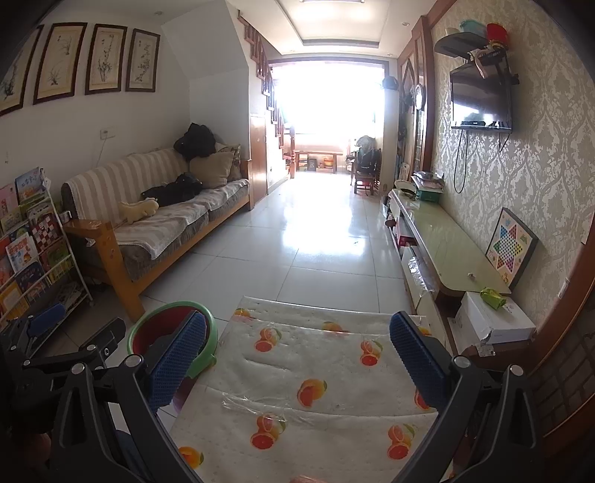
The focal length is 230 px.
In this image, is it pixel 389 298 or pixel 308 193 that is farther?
pixel 308 193

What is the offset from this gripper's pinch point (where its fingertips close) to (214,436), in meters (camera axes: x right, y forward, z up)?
(-0.153, 0.165, -0.302)

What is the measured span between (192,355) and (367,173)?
11.480 feet

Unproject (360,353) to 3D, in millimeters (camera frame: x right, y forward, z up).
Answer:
(146, 480, -239)

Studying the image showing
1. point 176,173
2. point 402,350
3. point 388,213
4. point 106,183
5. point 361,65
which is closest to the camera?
point 402,350

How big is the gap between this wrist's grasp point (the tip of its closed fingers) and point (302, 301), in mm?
1195

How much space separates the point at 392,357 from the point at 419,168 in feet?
7.307

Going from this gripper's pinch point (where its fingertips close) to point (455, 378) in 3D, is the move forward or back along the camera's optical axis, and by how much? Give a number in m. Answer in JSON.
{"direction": "back", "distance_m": 0.068}

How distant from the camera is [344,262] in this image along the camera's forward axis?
1673 millimetres

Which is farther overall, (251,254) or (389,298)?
(251,254)

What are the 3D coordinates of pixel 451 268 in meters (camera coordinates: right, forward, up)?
(0.686, 0.860, -0.078)

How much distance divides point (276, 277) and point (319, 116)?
13.279 feet

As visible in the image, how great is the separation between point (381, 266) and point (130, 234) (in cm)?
175.5

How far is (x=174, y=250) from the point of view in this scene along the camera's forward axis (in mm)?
1342

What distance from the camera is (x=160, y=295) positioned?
1.272 meters

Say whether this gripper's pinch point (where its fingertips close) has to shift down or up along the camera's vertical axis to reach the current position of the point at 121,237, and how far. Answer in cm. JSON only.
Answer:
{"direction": "up", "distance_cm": 12.5}

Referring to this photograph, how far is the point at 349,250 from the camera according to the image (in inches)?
71.88

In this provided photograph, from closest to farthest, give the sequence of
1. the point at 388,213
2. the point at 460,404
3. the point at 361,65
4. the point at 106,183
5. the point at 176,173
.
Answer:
the point at 460,404 < the point at 106,183 < the point at 176,173 < the point at 388,213 < the point at 361,65

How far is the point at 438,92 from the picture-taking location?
1461 millimetres

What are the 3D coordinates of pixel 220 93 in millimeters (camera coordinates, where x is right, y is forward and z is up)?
(-913, 2107, 1856)

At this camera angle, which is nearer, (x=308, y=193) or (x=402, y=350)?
(x=402, y=350)

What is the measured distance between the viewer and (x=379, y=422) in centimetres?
32.4

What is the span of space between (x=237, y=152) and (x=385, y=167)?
2.118 meters

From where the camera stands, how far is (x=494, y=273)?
80.3 cm

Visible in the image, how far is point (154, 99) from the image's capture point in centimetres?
163.2

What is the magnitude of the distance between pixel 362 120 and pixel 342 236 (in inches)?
131.78

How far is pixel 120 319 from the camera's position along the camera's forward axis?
0.133 meters
